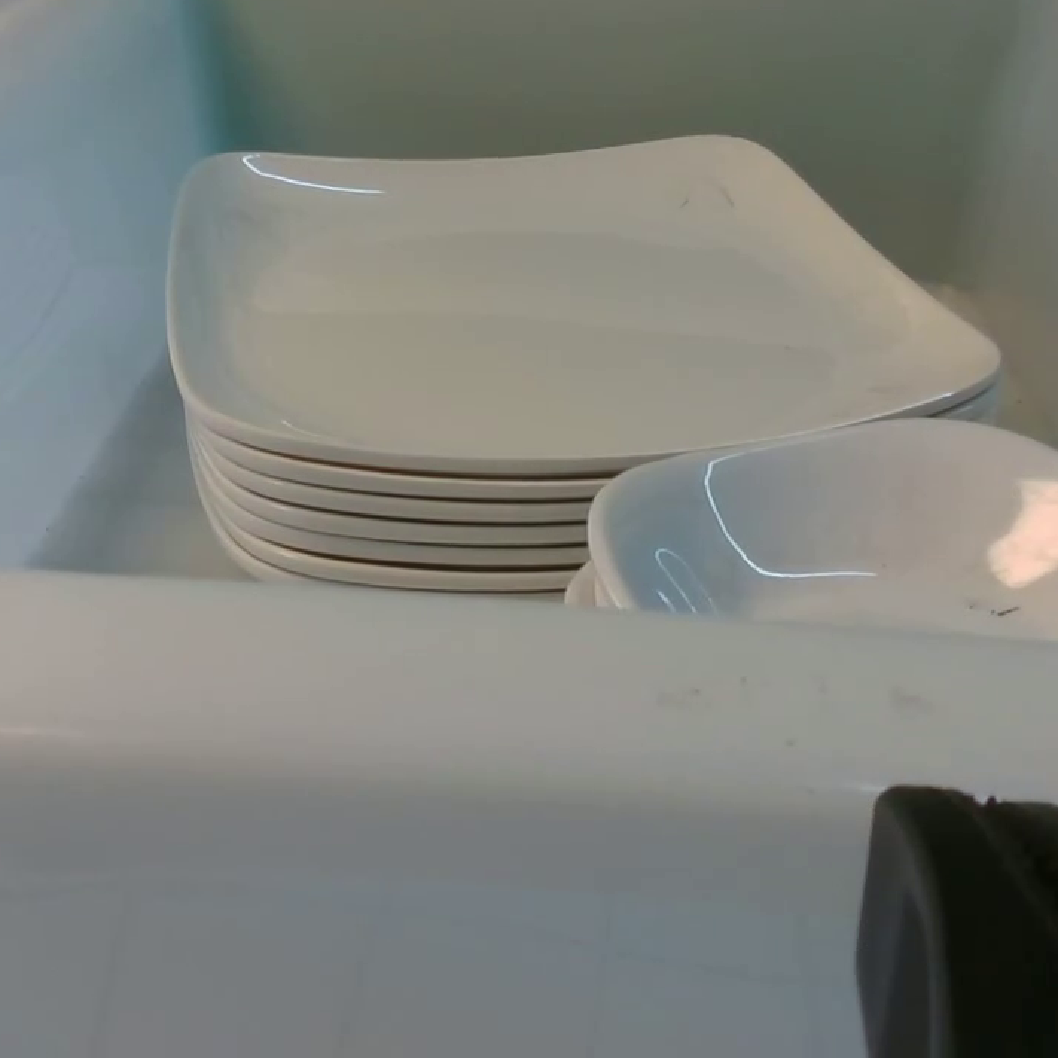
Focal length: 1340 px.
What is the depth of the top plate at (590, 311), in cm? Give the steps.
True size ≈ 24.4 cm
Edge pixels: (170, 323), (929, 295)
Size in the image = √((929 − 170)² + (323 − 295)²) = 760 px
Depth = focal length × true size / size in the image = 1340 × 24.4 / 760 = 43.0 cm
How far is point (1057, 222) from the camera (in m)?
0.506
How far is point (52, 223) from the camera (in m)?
0.430
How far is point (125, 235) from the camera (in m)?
0.491
